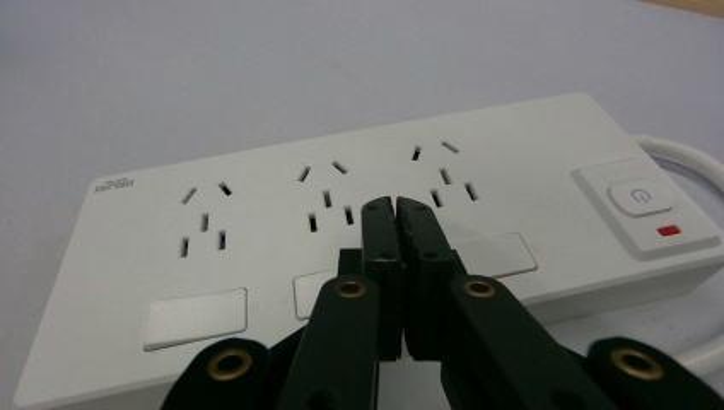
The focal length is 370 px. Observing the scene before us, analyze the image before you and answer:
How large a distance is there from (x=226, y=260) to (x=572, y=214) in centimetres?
11.4

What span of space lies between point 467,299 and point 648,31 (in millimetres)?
263

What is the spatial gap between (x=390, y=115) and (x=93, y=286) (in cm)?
14.7

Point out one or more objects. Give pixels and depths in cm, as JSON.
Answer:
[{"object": "round power button", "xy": [641, 200], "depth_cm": 12.1}, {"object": "white rectangular plastic power strip", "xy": [342, 231], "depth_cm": 12.3}, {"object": "red indicator", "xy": [671, 231], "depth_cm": 11.4}]

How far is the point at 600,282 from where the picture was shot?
0.108 meters

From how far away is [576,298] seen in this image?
11.0 centimetres

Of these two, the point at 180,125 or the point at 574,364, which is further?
the point at 180,125

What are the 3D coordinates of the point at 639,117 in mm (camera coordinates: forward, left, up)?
(184, -139, 44)

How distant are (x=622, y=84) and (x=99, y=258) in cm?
25.6

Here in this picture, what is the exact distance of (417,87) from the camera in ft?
0.684

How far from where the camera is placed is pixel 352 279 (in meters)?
0.073

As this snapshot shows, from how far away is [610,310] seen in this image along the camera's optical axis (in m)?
0.124

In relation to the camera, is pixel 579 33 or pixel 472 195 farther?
pixel 579 33

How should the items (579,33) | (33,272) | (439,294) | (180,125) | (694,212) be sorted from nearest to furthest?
(439,294)
(694,212)
(33,272)
(180,125)
(579,33)

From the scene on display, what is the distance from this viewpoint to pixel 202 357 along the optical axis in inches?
2.26

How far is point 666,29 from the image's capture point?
0.231m

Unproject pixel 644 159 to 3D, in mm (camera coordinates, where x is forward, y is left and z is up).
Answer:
(133, -102, 16)

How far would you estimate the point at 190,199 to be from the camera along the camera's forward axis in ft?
0.447
